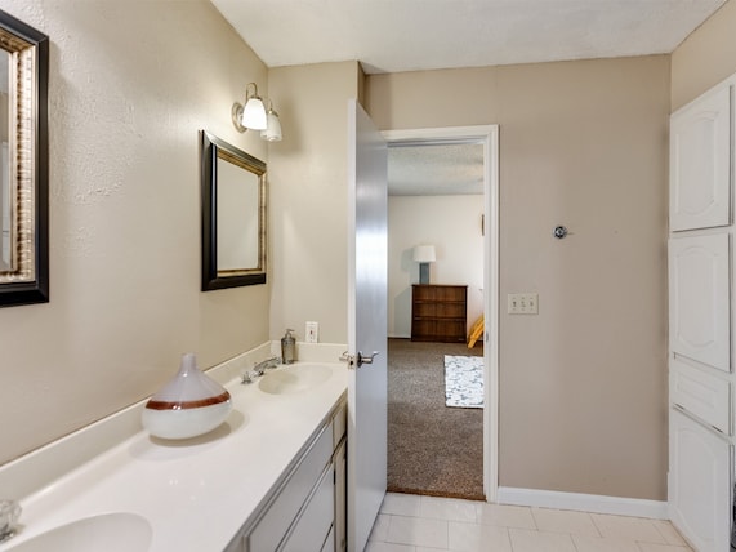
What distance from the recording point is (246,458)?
1.11m

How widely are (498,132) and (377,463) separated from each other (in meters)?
1.85

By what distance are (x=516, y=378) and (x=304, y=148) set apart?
1689 millimetres

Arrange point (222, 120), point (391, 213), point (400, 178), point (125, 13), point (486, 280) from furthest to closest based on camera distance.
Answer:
1. point (391, 213)
2. point (400, 178)
3. point (486, 280)
4. point (222, 120)
5. point (125, 13)

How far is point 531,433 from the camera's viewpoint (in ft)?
7.00

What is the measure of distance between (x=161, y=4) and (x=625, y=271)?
232 centimetres

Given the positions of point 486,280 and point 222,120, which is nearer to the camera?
point 222,120

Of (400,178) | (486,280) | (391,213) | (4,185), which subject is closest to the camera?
(4,185)

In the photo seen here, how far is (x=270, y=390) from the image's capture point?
189 cm

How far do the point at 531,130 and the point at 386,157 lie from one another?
0.79 metres

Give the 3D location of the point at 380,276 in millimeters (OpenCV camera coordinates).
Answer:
(69, 3, 2048)

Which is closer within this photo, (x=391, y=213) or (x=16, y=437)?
(x=16, y=437)

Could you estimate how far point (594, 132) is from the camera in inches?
80.8

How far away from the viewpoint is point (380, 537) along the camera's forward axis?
1926 mm

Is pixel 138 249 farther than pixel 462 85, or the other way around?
pixel 462 85

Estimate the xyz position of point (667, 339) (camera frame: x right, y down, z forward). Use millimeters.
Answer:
(1538, 328, 1992)

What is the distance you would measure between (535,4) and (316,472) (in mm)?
1999

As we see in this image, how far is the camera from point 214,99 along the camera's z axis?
1.71 metres

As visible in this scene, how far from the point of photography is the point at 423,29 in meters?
1.82

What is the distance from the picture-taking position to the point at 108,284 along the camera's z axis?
120 cm

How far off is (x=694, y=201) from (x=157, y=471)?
2.25 metres

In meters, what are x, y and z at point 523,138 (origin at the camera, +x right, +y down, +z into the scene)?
(0.84, -0.74, 2.12)

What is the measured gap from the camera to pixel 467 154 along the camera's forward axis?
3.97 m
